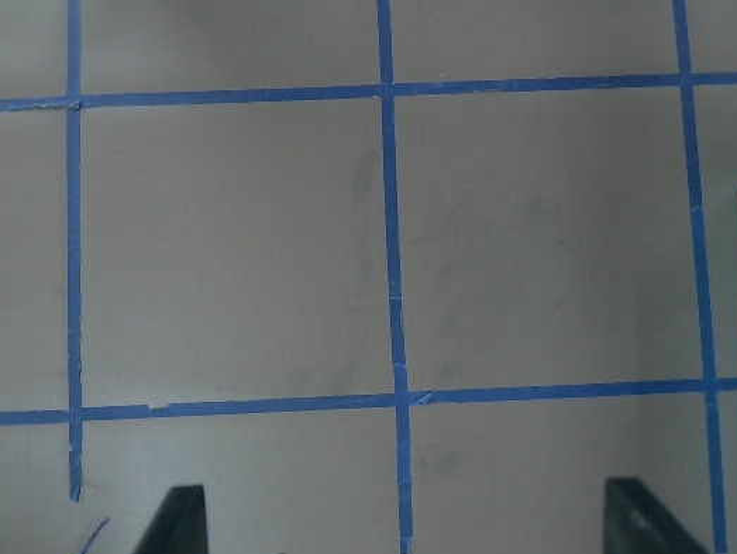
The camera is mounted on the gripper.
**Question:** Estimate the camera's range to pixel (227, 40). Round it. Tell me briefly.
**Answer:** About 51 cm from the camera.

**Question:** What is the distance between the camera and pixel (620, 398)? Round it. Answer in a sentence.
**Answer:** Its depth is about 51 cm.

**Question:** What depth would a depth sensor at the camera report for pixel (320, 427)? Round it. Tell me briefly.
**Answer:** Somewhere near 50 cm.

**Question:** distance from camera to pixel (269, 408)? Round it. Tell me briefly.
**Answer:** Looks like 50 cm.

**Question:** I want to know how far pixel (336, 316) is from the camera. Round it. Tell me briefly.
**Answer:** 50 cm or so.

